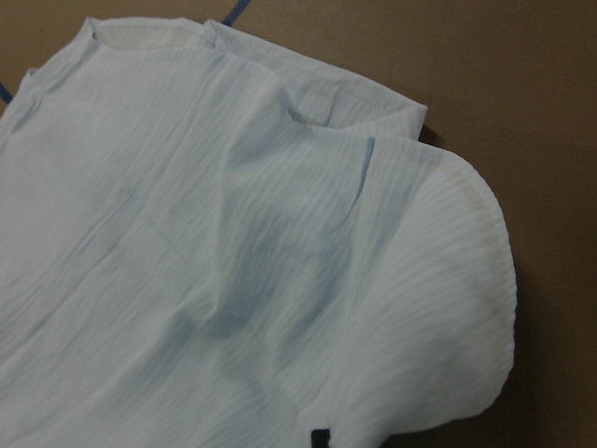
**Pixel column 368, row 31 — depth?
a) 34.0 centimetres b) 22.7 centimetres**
a)

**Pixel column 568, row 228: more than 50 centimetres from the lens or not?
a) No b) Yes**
a)

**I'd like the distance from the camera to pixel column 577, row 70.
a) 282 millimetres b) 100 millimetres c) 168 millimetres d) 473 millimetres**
a)

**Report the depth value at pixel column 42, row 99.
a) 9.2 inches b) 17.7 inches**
b)

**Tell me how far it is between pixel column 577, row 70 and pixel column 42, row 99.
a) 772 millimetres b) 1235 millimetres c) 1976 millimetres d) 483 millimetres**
d)

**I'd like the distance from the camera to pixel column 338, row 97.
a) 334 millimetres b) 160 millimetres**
a)

